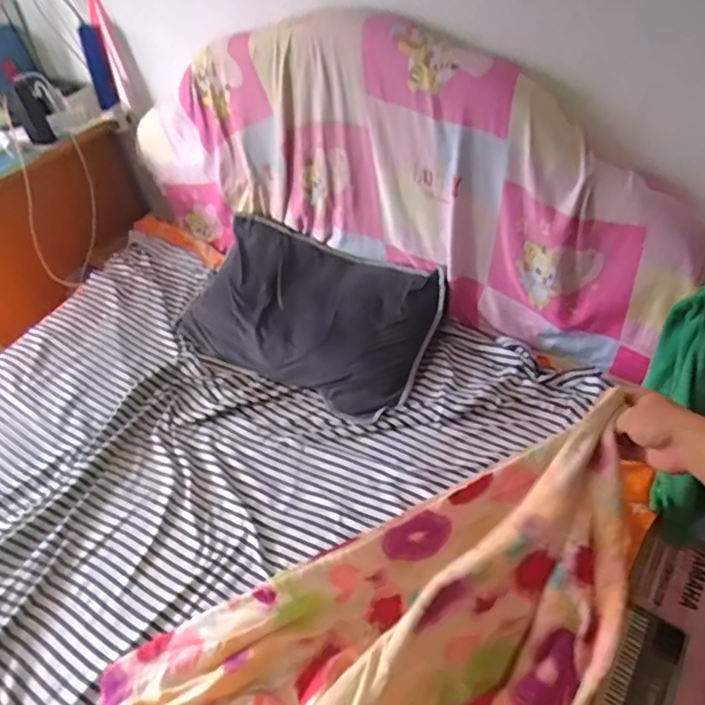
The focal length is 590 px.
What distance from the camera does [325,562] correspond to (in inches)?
32.54

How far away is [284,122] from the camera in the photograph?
49.69 inches

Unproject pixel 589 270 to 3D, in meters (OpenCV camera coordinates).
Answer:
(0.439, -0.152, 1.092)

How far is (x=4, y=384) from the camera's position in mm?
1439

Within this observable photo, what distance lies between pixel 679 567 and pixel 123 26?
1.721 metres

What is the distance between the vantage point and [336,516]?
109.2 centimetres

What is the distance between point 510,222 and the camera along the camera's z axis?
1.106 meters

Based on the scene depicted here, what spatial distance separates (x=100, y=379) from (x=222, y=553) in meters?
0.585

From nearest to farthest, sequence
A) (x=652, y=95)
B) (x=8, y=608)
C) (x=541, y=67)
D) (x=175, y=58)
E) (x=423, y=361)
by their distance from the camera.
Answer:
(x=652, y=95)
(x=541, y=67)
(x=8, y=608)
(x=423, y=361)
(x=175, y=58)

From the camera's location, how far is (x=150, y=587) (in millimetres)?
1055

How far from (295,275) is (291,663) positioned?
0.852 m

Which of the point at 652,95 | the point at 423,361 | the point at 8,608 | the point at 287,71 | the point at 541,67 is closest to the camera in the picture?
the point at 652,95

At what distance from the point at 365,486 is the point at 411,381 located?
25.2cm

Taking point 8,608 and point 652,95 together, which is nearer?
point 652,95

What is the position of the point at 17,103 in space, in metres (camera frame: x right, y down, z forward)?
(-0.849, -0.631, 1.532)

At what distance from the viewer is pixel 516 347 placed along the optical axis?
1251 mm

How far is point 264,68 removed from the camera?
3.938 feet

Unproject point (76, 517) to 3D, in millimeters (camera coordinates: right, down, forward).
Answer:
(-541, 323, 1177)

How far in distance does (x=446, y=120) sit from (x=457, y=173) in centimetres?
9.7

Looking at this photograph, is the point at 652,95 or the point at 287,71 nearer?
the point at 652,95

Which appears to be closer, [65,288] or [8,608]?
[8,608]

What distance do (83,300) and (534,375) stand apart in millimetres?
1163

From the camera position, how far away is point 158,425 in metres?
1.319
